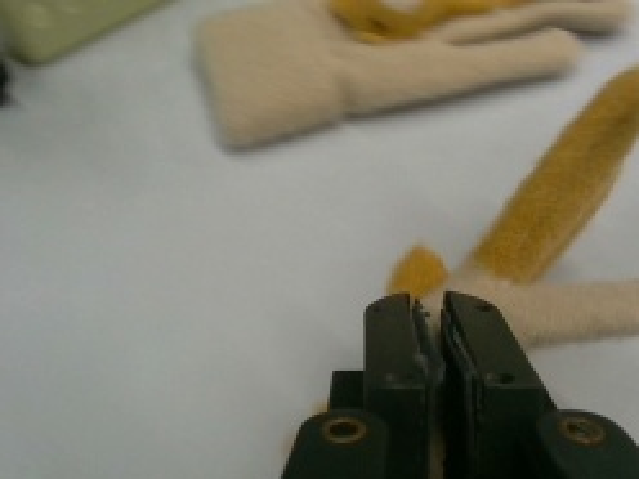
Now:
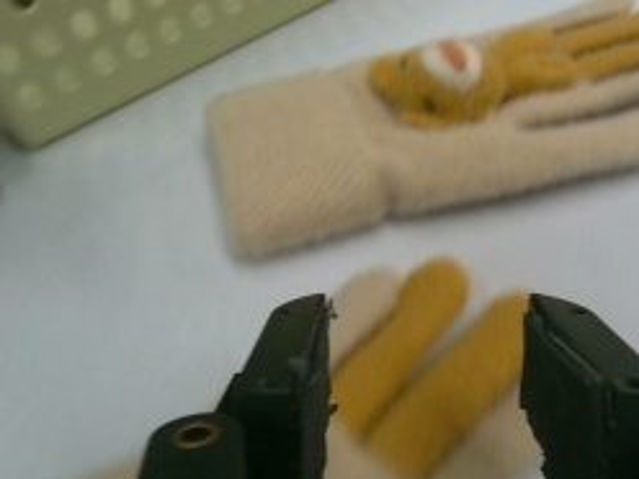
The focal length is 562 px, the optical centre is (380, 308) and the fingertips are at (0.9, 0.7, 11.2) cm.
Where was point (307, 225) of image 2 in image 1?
[283, 121]
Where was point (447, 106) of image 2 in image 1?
[391, 26]
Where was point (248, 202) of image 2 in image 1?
[233, 102]
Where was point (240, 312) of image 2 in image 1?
[235, 195]
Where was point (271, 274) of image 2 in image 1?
[256, 161]
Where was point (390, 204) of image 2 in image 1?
[348, 104]
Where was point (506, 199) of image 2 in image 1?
[439, 101]
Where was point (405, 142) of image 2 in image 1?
[358, 55]
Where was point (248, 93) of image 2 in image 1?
[231, 15]
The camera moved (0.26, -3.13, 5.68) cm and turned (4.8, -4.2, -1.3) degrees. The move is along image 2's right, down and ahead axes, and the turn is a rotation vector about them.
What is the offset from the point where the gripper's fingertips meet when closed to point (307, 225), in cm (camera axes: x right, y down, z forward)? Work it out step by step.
Match in image 1: (283, 121)
Lens distortion: small
Without the rotation = (283, 121) rotated by (-4.8, 4.2, 1.3) degrees = (330, 172)
Shift in y = 172 - 225 = -53 px
Pixels from centre = 172 - 308 = -136 px
Depth = (focal length * move down - pixels from centre * move ahead) / shift = (562 * (-3.13) - (-136) * 5.68) / (-53) = (-1759.06 - (-772.48)) / (-53) = -986.58 / (-53) = 18.6 cm
Right of the camera = (x - centre x) * depth / focal length = (307 - 380) * 18.6 / 562 = -2.4 cm
Down from the camera = (y - centre y) * depth / focal length = (225 - 308) * 18.6 / 562 = -2.7 cm
Offset = (right, down, depth) - fingertips = (-2.4, -2.7, 18.6) - (0.9, 0.7, 11.2) = (-3.3, -3.4, 7.4) cm
If I closed now, would that point be between the fingertips? no
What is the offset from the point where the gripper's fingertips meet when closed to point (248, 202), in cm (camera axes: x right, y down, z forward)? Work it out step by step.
Match in image 1: (233, 102)
Lens distortion: small
Without the rotation = (233, 102) rotated by (-4.8, 4.2, 1.3) degrees = (284, 154)
Shift in y = 154 - 202 = -48 px
Pixels from centre = 154 - 308 = -154 px
Depth = (focal length * move down - pixels from centre * move ahead) / shift = (562 * (-3.13) - (-154) * 5.68) / (-48) = (-1759.06 - (-874.72)) / (-48) = -884.34 / (-48) = 18.4 cm
Right of the camera = (x - centre x) * depth / focal length = (248 - 380) * 18.4 / 562 = -4.3 cm
Down from the camera = (y - centre y) * depth / focal length = (202 - 308) * 18.4 / 562 = -3.5 cm
Offset = (right, down, depth) - fingertips = (-4.3, -3.5, 18.4) - (0.9, 0.7, 11.2) = (-5.2, -4.2, 7.2) cm
If I closed now, would that point be between the fingertips? no
